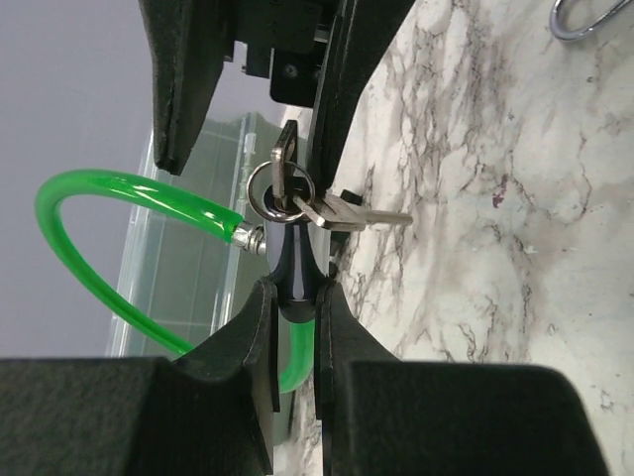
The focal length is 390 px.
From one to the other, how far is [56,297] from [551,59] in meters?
0.677

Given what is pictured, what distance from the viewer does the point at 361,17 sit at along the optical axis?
4.27 inches

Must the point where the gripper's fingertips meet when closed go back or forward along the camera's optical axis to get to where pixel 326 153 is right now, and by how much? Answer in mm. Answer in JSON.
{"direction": "back", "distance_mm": 31}

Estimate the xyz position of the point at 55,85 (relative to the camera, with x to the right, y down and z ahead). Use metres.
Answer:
(-0.381, -0.226, 0.553)

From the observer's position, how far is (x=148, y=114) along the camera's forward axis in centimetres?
61.4

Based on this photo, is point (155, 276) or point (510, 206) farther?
point (155, 276)

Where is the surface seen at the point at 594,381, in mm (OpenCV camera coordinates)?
(151, 76, 211)

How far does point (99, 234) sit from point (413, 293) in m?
0.502

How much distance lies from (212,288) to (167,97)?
0.355m

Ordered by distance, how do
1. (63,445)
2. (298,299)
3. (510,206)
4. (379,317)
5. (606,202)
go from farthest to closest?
(379,317), (510,206), (606,202), (298,299), (63,445)

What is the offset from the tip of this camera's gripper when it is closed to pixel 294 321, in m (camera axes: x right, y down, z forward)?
(-0.002, 0.009, -0.010)

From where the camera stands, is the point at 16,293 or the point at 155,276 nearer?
the point at 155,276

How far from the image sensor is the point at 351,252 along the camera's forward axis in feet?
1.444

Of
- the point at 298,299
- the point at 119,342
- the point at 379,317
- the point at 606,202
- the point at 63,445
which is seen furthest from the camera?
the point at 119,342

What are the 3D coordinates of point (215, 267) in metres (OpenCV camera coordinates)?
(-0.119, 0.028, 0.442)

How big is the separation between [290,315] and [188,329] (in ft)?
1.066

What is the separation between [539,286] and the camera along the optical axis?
247 millimetres

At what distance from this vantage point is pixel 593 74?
0.239 m

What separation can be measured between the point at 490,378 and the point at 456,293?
0.287m

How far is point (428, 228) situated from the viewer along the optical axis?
341mm

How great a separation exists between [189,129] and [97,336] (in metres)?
0.619

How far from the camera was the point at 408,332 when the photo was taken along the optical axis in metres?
0.341

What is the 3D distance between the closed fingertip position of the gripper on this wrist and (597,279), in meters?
0.179

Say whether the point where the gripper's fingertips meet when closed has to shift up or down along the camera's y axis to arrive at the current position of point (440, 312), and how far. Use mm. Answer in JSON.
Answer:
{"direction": "down", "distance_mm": 38}

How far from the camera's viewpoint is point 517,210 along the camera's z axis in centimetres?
26.9

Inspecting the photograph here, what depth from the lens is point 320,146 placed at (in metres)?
0.118

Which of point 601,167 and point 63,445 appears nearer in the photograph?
point 63,445
